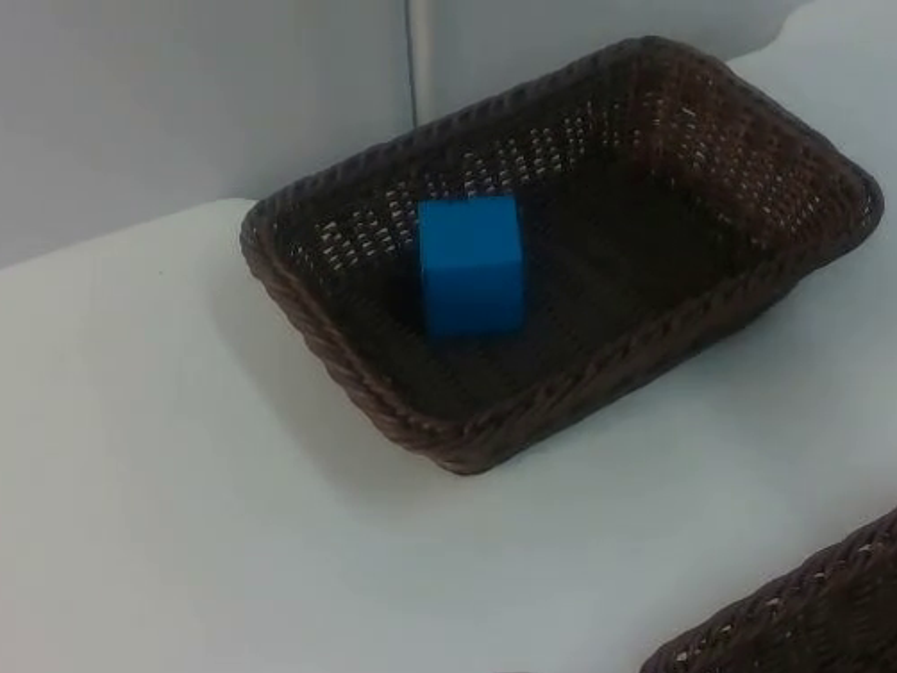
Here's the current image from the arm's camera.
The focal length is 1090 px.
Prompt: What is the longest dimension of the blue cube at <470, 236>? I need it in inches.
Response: About 2.7 in, I think.

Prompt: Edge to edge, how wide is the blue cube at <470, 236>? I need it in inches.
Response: About 1.9 in across.

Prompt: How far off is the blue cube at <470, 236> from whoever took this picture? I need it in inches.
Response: 21.4 in, roughly.

